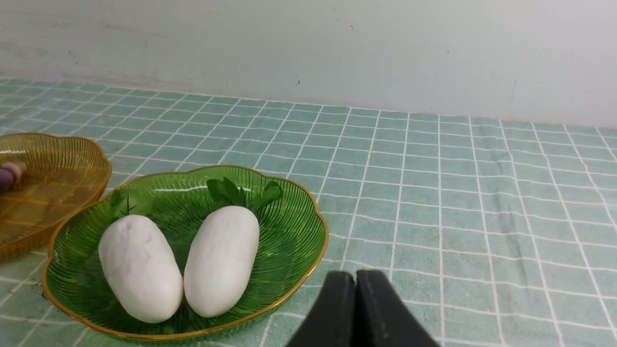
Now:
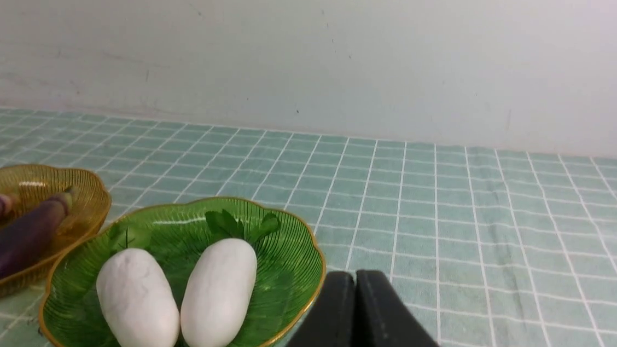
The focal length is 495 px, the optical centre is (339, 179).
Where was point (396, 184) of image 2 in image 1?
[399, 154]
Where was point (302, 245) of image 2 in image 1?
[305, 213]
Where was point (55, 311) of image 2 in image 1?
[58, 276]
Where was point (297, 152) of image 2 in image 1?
[298, 122]
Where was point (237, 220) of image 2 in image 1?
[238, 188]
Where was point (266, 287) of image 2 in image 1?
[269, 254]
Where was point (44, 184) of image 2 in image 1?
[44, 153]
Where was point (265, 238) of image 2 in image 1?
[267, 206]
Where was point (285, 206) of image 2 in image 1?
[287, 175]
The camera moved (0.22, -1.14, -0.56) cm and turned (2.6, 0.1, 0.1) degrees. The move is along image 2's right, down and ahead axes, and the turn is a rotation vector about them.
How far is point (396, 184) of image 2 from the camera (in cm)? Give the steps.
Match in image 1: (399, 154)
Lens distortion: small
Without the rotation = (399, 154) rotated by (-2.6, -0.1, -0.1) degrees = (398, 176)
Disparity in y = 176 - 184 = -8 px, too small to triangulate
Estimated depth ≈ 69.6 cm
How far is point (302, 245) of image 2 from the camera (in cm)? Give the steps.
Match in image 1: (305, 213)
Lens distortion: small
Without the rotation = (305, 213) rotated by (-2.6, -0.1, -0.1) degrees = (304, 236)
Disparity in y = 236 - 245 = -9 px, too small to triangulate
Estimated depth ≈ 52.4 cm
